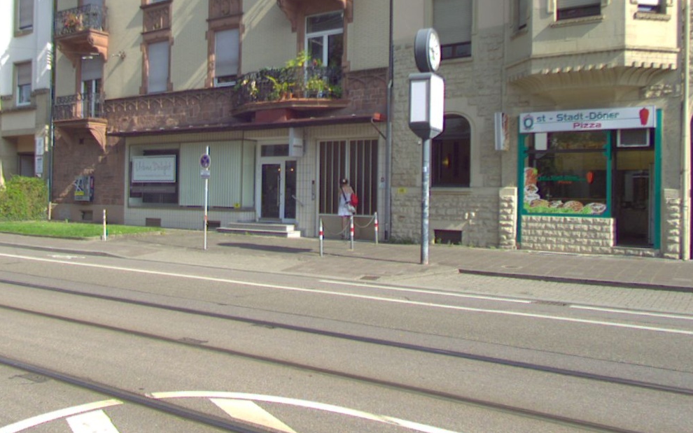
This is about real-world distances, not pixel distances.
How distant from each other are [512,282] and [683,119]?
20.7ft

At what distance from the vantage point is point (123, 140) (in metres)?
26.8

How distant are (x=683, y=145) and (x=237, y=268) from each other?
1050 cm

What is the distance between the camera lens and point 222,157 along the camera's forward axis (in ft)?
79.8

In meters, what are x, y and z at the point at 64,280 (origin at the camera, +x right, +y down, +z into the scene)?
(-4.87, 1.10, 11.53)

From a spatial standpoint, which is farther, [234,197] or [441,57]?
[234,197]

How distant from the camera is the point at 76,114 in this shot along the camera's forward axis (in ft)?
92.9

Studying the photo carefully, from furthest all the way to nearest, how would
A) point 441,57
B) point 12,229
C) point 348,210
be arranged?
1. point 12,229
2. point 348,210
3. point 441,57

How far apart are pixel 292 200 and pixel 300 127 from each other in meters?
4.69

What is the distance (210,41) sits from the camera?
2451 centimetres

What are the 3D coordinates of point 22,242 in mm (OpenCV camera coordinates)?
(-9929, 822, 20255)

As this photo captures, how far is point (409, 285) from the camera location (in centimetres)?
1394

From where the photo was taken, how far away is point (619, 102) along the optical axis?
18028 millimetres

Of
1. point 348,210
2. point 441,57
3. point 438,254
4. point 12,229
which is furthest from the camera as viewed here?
point 12,229

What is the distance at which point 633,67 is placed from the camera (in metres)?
17.1

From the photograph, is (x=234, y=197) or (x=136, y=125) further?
(x=136, y=125)

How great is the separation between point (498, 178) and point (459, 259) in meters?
3.28

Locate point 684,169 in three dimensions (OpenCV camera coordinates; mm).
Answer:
(7517, -1077, 17461)

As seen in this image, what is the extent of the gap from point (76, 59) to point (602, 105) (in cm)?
2067

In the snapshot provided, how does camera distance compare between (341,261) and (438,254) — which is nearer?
(341,261)

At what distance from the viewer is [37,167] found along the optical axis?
29299 mm

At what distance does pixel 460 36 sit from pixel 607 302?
989 centimetres

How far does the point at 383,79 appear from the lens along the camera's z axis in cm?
2111
